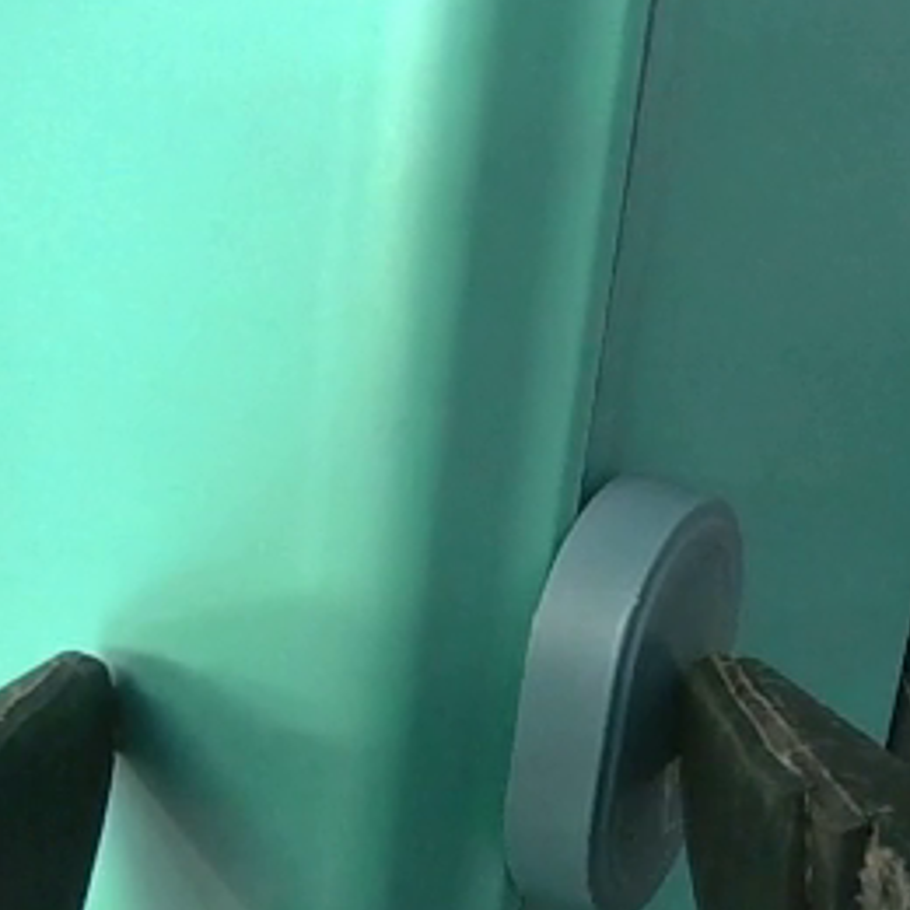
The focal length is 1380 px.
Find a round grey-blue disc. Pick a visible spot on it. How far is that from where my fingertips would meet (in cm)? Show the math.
Where the fingertips would meet: pixel (396, 679), depth ≈ 14.9 cm
Round grey-blue disc: pixel (610, 687), depth ≈ 12.8 cm
Forward = object depth - fingertip depth = 12.8 - 14.9 = -2.1 cm
Right of the fingertips ≈ 2.1 cm
Down from the fingertips ≈ -0.2 cm
Straight-line distance = √(forward² + right² + down²) = √((-2.1)² + 2.1² + (-0.2)²) = 3.0 cm
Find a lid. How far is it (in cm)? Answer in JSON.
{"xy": [225, 197], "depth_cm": 13.1}
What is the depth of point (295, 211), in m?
0.126
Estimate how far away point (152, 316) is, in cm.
13.9
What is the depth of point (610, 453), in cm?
14.0
